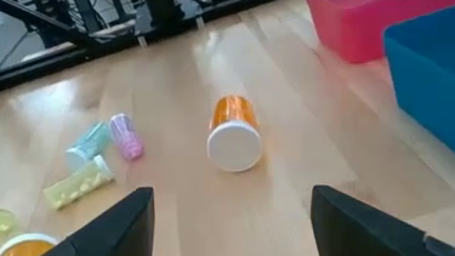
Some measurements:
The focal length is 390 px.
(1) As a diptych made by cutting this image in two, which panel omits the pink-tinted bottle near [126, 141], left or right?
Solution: Right.
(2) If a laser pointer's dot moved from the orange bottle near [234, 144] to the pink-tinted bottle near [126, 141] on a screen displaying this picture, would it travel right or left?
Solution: Left.
